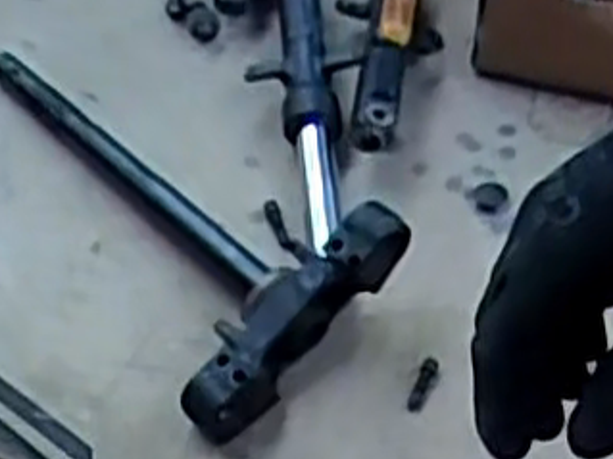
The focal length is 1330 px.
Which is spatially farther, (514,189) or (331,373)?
(514,189)

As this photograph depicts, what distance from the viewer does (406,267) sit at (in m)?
0.909

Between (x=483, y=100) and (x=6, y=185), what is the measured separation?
371mm

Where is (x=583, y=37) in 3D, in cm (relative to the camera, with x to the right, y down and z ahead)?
(20.9, -14.5, 99.2)

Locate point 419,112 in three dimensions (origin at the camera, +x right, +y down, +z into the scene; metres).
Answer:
(0.087, -0.090, 1.017)

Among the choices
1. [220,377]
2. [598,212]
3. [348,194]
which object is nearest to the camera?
[598,212]

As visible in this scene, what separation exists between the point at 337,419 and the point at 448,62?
355 mm

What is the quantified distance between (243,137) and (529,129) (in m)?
0.222

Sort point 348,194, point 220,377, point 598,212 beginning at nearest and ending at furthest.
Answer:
point 598,212, point 220,377, point 348,194

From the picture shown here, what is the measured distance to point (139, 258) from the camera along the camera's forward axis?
0.937 m

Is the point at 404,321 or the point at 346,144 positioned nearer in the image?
the point at 404,321

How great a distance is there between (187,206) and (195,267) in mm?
60

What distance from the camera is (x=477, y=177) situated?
0.992 metres

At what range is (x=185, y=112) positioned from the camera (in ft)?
3.363

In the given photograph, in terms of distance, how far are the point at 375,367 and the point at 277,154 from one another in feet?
0.689

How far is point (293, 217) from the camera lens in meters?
0.974

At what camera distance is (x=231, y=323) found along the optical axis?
87.9cm

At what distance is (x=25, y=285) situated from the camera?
3.015ft

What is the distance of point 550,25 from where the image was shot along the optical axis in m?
0.982

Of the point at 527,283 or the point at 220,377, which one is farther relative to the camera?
the point at 220,377

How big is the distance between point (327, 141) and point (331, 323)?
0.618 ft

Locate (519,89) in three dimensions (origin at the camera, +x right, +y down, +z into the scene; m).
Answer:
(0.166, -0.109, 1.025)

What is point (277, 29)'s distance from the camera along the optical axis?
3.650 ft
